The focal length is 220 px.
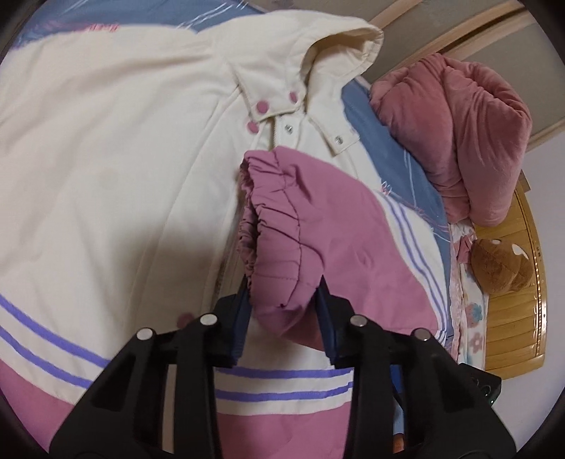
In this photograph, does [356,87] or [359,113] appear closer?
[359,113]

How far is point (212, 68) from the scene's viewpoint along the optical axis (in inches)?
6.29

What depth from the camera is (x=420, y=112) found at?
0.439 m

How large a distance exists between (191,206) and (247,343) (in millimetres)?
105

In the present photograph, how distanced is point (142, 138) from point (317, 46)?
35.3cm

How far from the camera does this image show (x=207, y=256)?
14.3cm

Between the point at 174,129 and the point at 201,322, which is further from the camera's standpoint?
the point at 174,129

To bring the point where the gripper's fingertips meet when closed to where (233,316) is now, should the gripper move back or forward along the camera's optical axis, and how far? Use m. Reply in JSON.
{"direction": "back", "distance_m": 0.051}

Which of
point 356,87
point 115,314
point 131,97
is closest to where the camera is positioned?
point 115,314

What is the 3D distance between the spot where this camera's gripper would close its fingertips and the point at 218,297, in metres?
0.047

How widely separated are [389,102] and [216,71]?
519mm

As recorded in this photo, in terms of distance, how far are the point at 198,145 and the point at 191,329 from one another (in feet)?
0.458

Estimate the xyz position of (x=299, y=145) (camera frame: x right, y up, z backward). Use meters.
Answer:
(0.018, 0.084, -0.218)

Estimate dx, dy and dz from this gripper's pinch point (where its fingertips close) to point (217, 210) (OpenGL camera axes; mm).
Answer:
(-49, 46, -27)

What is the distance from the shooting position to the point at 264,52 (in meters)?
0.179

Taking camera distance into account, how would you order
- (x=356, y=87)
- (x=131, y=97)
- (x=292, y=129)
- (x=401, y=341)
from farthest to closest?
(x=356, y=87), (x=292, y=129), (x=131, y=97), (x=401, y=341)

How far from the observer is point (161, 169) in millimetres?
135

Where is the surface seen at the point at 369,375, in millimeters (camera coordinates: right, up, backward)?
(25, -44, -48)

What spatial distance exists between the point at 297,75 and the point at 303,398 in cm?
32.2

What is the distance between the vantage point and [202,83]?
0.517 ft

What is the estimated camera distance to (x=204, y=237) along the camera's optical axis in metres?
0.145

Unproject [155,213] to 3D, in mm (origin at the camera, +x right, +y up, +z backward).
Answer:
(-85, 7, -127)

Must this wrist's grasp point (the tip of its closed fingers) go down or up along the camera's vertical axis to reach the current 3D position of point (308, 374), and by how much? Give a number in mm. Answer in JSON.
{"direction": "down", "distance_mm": 87}

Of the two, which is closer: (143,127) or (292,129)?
(143,127)

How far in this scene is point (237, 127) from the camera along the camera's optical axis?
18.6 centimetres

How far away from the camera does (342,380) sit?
0.153 meters

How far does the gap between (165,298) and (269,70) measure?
0.754ft
